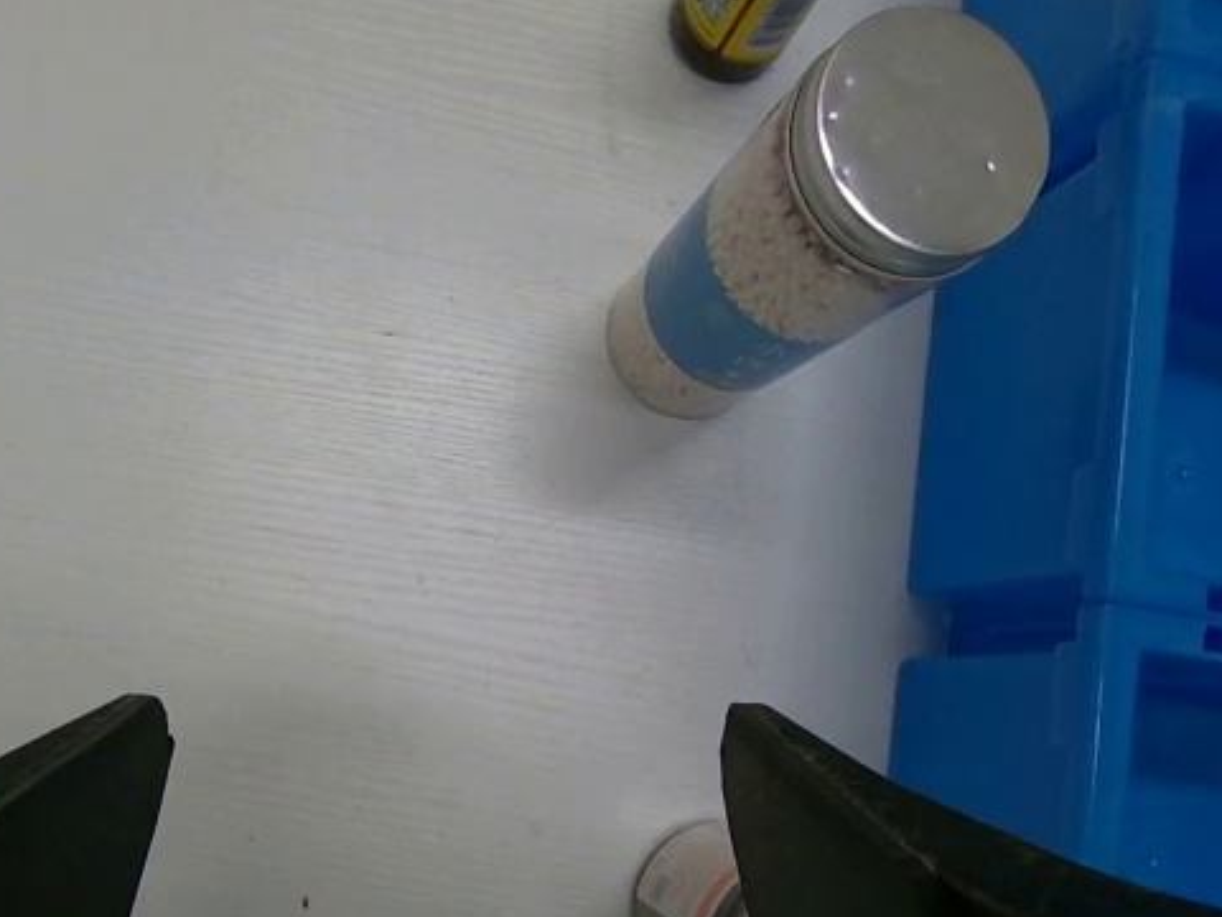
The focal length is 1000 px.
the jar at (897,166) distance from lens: 0.21 m
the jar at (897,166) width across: 0.05 m
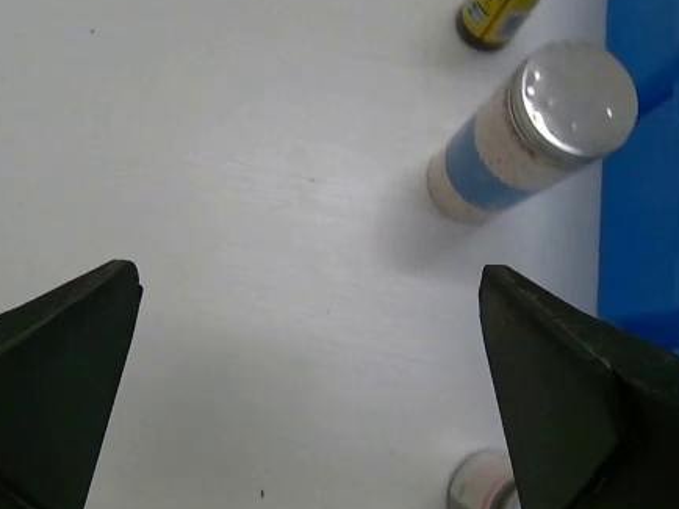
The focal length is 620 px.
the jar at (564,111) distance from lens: 0.27 m
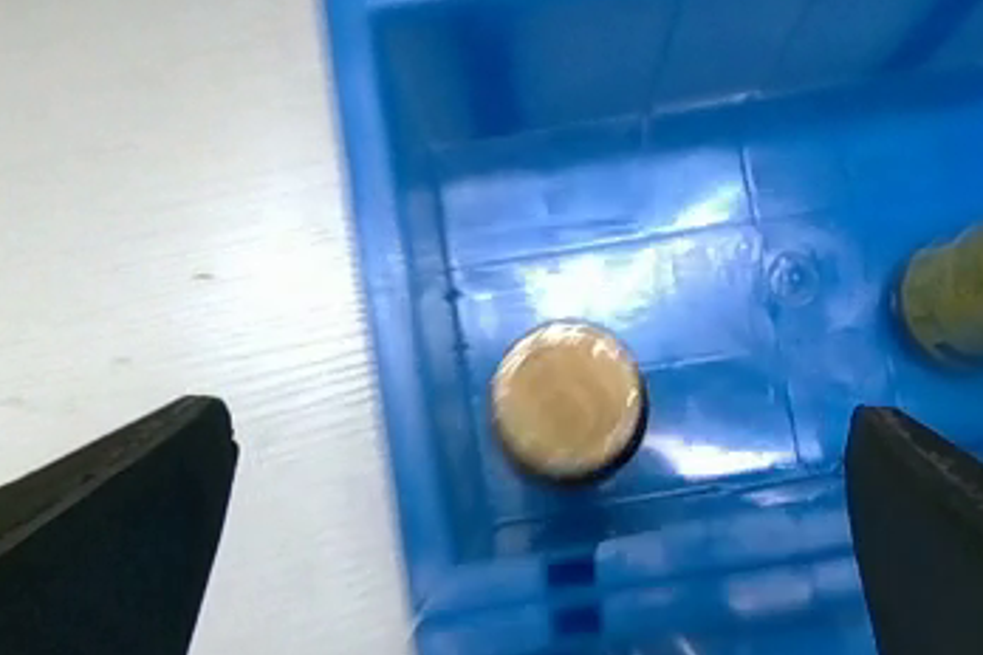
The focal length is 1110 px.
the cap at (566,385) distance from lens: 0.21 m
